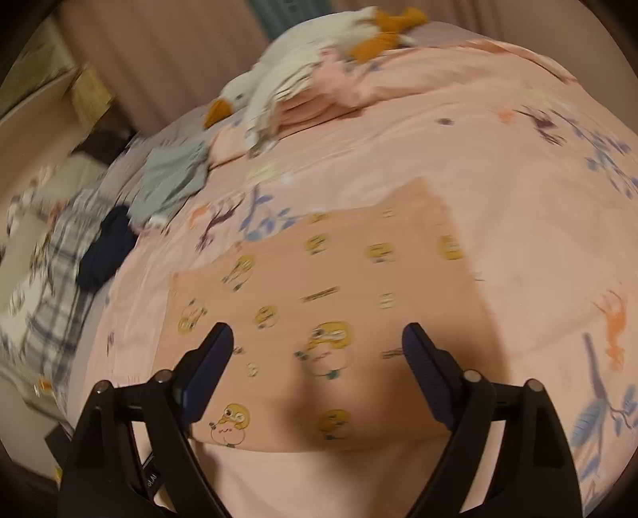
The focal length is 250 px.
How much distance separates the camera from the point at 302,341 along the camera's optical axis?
7.95 inches

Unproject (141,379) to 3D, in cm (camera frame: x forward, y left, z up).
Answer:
(25.8, 26.3, -17.5)

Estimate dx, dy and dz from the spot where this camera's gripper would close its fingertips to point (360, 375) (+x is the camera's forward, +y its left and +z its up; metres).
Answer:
(0.037, -0.029, -0.049)

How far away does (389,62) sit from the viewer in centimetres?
42.0

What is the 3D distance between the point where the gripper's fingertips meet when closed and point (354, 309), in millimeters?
79

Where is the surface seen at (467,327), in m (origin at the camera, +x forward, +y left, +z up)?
(0.154, -0.110, -0.049)

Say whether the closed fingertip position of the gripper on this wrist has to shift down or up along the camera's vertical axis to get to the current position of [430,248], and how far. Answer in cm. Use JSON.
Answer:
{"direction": "up", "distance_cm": 4.8}

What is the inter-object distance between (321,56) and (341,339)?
0.52 m

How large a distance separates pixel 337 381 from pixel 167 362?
23.1 centimetres

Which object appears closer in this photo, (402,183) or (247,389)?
(247,389)

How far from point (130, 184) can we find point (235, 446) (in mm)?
949

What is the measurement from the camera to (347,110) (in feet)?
1.45

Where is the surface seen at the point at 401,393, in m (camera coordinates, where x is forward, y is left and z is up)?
(0.148, -0.057, -0.093)

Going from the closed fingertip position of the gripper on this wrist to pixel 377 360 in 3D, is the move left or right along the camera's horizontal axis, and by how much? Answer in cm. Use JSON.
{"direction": "right", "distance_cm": 4.2}

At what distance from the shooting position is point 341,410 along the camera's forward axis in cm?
15.6

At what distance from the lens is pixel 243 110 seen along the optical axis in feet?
2.27

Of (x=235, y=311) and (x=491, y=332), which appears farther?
(x=235, y=311)

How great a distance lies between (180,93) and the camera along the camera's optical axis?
1.01m

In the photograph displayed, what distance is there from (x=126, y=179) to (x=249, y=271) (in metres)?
0.83

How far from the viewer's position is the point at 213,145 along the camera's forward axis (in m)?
0.55

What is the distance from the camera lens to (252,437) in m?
0.16

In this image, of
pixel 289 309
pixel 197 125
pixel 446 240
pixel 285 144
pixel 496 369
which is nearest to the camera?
pixel 496 369

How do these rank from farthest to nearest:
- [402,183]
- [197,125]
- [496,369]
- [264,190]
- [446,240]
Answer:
[197,125]
[264,190]
[402,183]
[446,240]
[496,369]

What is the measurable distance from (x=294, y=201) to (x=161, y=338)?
0.28 m

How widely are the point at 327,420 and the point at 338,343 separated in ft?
0.21

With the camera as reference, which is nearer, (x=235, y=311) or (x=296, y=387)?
(x=296, y=387)

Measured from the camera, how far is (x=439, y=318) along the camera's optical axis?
167mm
